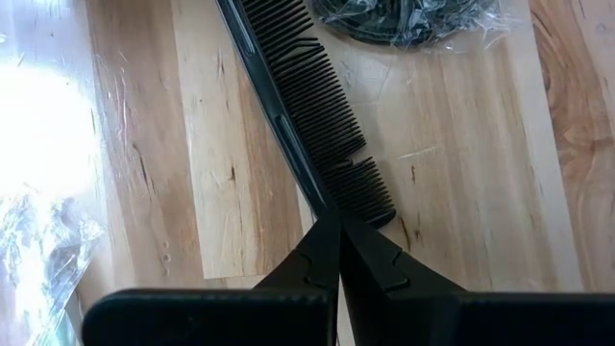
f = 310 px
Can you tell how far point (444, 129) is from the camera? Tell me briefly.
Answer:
9.9 cm, roughly.
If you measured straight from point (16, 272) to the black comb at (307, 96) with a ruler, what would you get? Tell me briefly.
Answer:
Just about 14.9 cm.
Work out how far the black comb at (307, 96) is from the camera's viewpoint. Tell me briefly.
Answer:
Somewhere near 10.2 cm.
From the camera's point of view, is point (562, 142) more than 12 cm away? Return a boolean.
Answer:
False
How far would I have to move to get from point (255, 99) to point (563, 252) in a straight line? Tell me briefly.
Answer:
roughly 10.9 cm
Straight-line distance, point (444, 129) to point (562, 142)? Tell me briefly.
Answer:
Looks like 3.4 cm.
